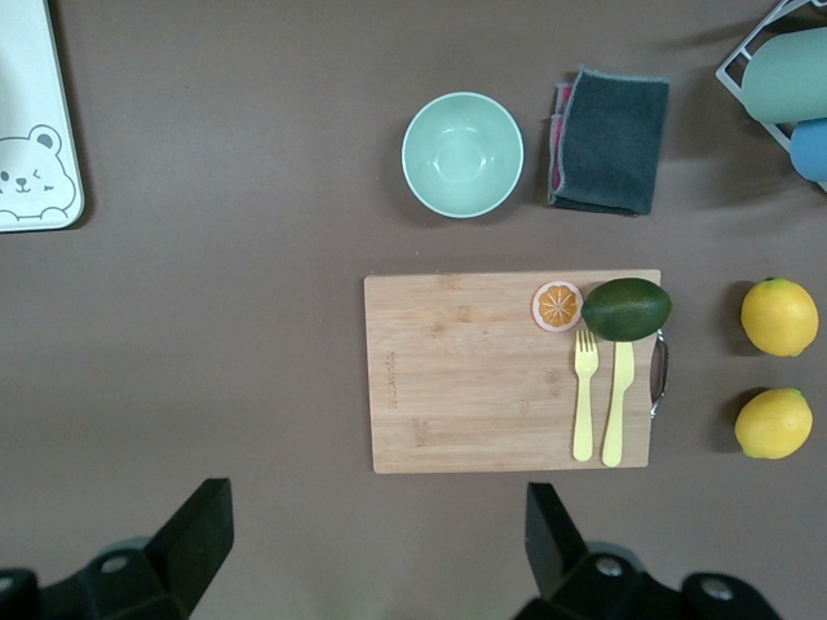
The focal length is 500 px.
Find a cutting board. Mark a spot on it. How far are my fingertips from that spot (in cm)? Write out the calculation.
Where the fingertips would meet: pixel (383, 494), depth ≈ 16.4 cm
Cutting board: pixel (471, 373), depth ≈ 57.4 cm
Forward = object depth − fingertip depth = 57.4 − 16.4 = 41.0 cm
Right of the fingertips ≈ 7.3 cm
Down from the fingertips ≈ 1.1 cm
Total distance = √(forward² + right² + down²) = √(41.0² + 7.3² + 1.1²) = 41.7 cm
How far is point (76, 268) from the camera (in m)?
0.57
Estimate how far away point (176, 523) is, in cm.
12.2
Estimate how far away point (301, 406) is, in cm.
59.8
